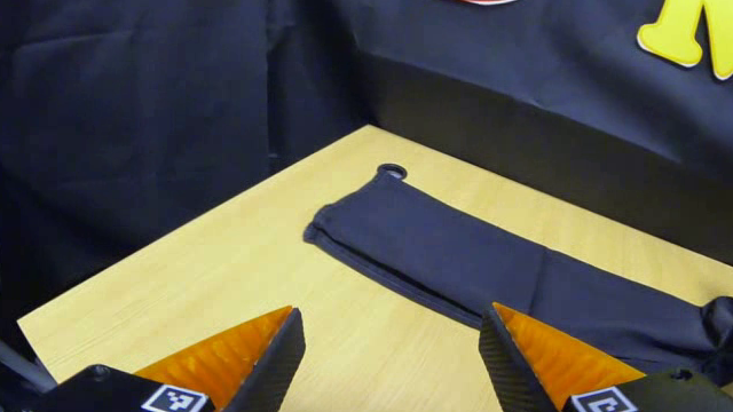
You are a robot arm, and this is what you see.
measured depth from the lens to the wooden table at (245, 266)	40.7 centimetres
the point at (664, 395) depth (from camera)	5.8 centimetres
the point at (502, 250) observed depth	47.6 centimetres
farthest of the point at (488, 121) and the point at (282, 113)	the point at (282, 113)
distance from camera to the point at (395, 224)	49.0 centimetres
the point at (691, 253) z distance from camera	53.6 centimetres
